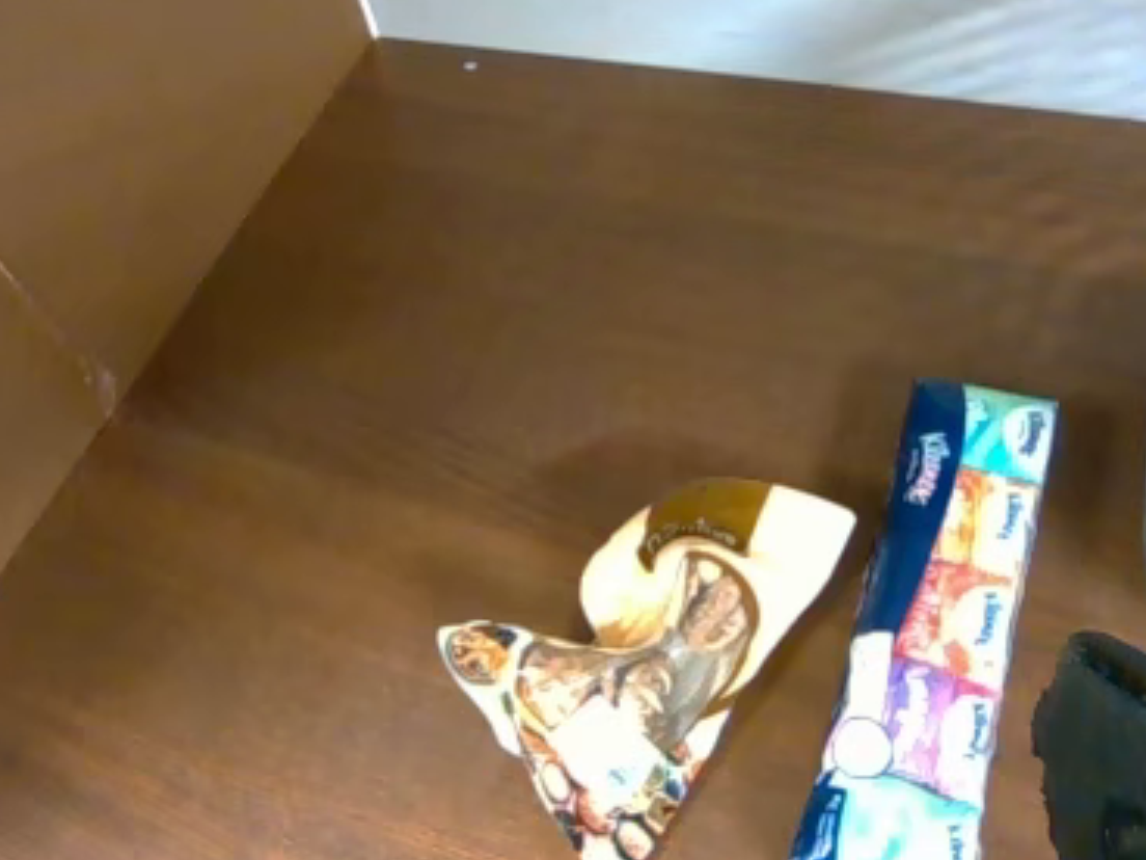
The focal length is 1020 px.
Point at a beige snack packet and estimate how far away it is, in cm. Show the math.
Location: (702, 578)
Edges: (524, 762), (848, 535)
Size in pixels = sqrt((848 - 524)**2 + (762 - 535)**2) = 396 px
Actual size ~ 19.9 cm
Depth = focal length * actual size / size in pixels = 1020 * 19.9 / 396 = 51.3 cm
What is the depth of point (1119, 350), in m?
0.60
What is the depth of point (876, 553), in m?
0.51
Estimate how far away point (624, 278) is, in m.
0.70
